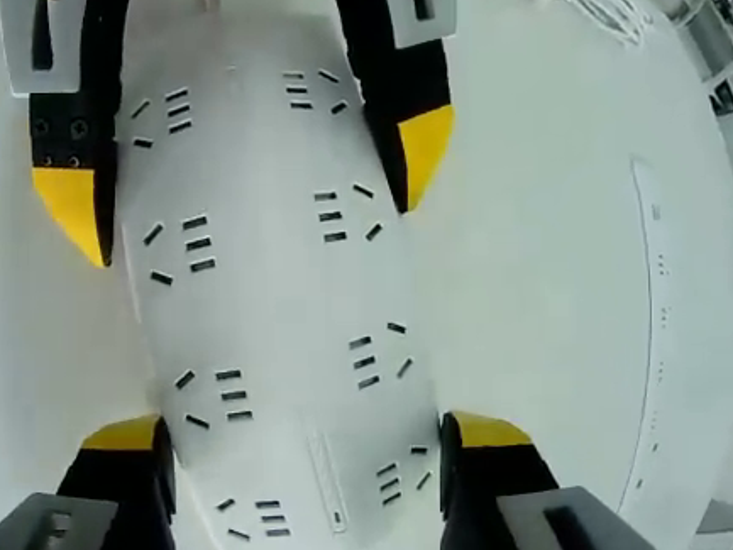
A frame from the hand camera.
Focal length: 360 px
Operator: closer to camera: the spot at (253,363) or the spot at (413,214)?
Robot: The spot at (253,363) is in front.
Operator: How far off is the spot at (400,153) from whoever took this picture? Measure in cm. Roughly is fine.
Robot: Approximately 11 centimetres.
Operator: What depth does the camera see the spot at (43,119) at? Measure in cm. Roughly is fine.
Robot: Its depth is about 6 centimetres.
